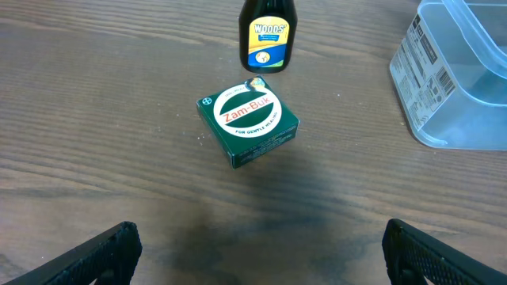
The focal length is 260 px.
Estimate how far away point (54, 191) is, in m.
0.199
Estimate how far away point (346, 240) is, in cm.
18.8
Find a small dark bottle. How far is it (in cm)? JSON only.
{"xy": [268, 17], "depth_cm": 21.9}
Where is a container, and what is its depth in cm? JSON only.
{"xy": [447, 66], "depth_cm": 18.1}
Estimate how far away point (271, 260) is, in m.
0.179
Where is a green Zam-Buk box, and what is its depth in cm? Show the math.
Pixel: (250, 119)
Endpoints: (215, 135), (280, 100)
Size in the image = √((280 − 215)² + (135 − 100)²) = 74 px
Real size ≈ 6.3 cm
Distance from the camera = focal length × real size / size in the image = 260 × 6.3 / 74 = 22.1 cm
